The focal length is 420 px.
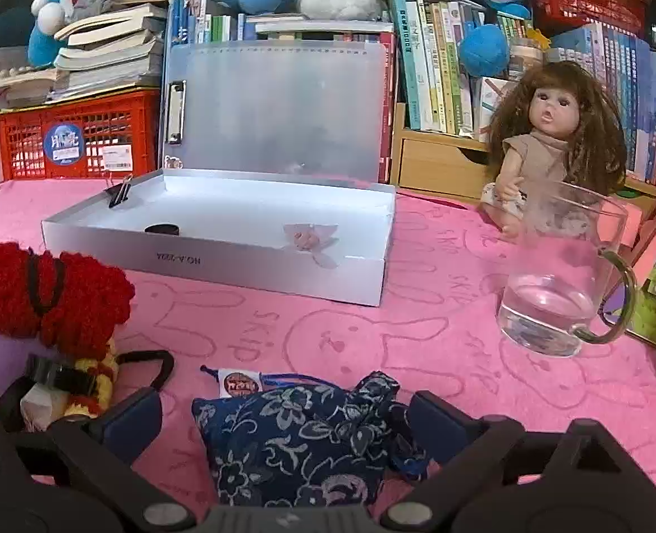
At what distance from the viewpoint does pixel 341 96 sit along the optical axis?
0.561m

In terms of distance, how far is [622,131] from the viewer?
1.412 ft

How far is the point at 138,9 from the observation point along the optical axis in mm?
516

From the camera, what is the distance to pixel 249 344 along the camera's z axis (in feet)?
0.785

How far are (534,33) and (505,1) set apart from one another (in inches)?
3.22

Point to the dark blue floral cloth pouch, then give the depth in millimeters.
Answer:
(306, 440), 142 millimeters

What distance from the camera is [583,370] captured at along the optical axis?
0.235m

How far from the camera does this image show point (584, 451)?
7.2cm

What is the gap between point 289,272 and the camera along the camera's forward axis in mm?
288

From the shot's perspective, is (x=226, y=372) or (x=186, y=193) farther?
(x=186, y=193)

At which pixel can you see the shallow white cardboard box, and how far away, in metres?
(232, 258), 0.292 metres

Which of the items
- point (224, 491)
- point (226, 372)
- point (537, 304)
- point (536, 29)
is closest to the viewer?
point (224, 491)

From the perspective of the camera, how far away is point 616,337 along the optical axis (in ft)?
0.659

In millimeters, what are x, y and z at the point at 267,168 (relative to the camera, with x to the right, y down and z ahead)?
(-88, -146, 605)

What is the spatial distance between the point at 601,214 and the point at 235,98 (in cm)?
51.9

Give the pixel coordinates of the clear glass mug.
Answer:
(559, 278)

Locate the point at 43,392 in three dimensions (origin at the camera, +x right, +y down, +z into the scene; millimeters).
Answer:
(-121, 53, 143)

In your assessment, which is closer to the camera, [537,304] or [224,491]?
[224,491]

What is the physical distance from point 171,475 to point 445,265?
291 mm

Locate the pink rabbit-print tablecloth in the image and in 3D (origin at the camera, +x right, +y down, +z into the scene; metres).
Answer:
[406, 340], at (0.049, 0.046, 0.255)

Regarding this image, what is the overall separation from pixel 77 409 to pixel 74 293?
55 millimetres
